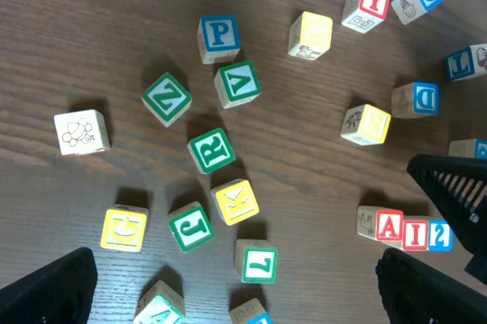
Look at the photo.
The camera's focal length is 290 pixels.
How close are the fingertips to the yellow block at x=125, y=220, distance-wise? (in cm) 15.3cm
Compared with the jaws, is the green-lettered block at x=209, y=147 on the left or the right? left
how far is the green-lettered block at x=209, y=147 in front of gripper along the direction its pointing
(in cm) 15.0cm
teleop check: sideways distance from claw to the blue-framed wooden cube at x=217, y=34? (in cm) left: 1.4cm
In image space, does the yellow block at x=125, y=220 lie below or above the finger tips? above
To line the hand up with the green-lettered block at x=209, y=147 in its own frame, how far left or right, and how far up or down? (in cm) left: 2.0cm; down: 2.2cm
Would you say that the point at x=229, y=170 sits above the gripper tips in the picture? yes
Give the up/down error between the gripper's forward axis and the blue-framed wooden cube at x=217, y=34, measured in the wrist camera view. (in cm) up: 6.1cm
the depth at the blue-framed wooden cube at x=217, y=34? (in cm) 24.3cm
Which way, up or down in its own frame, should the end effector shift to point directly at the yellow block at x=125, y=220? down
